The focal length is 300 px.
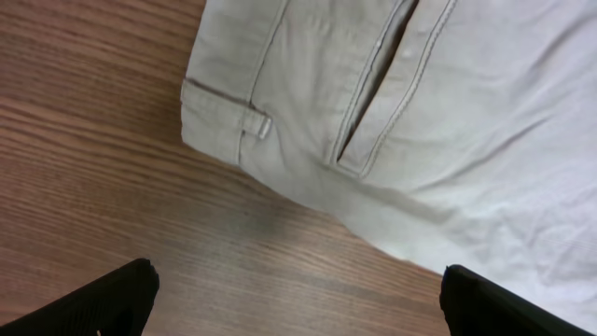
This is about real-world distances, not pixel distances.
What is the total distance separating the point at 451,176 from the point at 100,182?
0.24 meters

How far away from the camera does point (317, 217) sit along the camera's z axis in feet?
0.72

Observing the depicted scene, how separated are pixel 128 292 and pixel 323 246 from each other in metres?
0.16

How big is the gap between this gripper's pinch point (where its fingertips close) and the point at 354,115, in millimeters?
130

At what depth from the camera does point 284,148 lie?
20.4 cm

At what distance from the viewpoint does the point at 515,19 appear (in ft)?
0.60

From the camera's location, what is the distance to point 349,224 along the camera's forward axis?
22.0 cm

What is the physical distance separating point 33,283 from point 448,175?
31.9cm

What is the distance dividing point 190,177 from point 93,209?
2.97 inches

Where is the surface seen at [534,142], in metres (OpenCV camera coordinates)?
(0.161, -0.018, 0.205)

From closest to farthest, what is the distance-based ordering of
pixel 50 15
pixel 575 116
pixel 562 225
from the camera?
1. pixel 50 15
2. pixel 575 116
3. pixel 562 225

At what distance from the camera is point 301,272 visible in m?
0.23

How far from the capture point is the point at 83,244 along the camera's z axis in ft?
0.73

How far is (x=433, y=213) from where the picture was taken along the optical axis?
219 mm

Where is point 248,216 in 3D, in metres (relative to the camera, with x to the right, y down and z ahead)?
(-0.037, 0.034, 0.217)

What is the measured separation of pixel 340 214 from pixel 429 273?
87 millimetres

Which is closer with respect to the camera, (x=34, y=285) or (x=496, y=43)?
(x=496, y=43)

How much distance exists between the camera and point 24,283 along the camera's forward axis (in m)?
0.23

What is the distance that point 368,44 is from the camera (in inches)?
7.36

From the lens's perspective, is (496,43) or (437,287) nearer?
(496,43)

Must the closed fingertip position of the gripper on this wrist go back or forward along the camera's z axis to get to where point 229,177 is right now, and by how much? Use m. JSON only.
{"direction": "forward", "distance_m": 0.114}

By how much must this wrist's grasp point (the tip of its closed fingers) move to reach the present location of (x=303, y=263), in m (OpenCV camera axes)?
(0.004, 0.038, 0.133)

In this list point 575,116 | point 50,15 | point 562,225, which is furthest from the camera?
point 562,225

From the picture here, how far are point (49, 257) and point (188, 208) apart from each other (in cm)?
11.5

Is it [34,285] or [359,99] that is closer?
[359,99]

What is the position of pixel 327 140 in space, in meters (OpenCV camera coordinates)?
(0.019, -0.019, 0.203)

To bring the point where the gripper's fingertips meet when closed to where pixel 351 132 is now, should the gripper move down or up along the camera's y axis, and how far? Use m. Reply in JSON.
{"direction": "up", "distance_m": 0.058}
